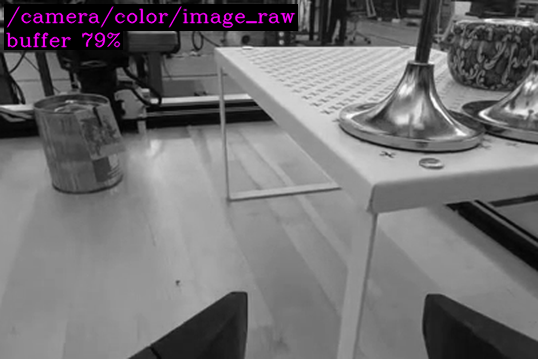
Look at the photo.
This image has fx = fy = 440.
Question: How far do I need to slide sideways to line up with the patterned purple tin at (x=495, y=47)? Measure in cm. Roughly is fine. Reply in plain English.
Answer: I need to move sideways to line up with the patterned purple tin at (x=495, y=47), and the move is 11 cm right.

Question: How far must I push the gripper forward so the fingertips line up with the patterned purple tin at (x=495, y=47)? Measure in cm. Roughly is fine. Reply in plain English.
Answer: Along the gripper's pointing direction, the patterned purple tin at (x=495, y=47) lies ahead of the fingertips by 21 cm.

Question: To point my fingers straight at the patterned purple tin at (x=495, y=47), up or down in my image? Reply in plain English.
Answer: To face the patterned purple tin at (x=495, y=47) head-on, the arm should shift in its camera frame up.

